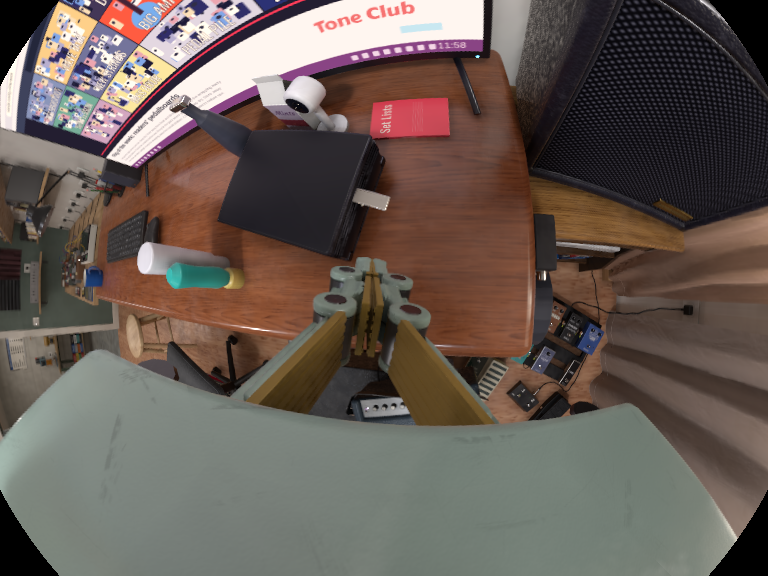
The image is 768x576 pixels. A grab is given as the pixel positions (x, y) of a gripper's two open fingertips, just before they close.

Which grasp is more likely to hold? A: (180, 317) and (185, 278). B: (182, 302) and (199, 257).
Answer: B

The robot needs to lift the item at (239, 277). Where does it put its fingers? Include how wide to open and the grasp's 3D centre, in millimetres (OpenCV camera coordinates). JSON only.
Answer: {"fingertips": [[186, 297], [192, 256]], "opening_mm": 62, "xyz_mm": [-279, -15, 303]}

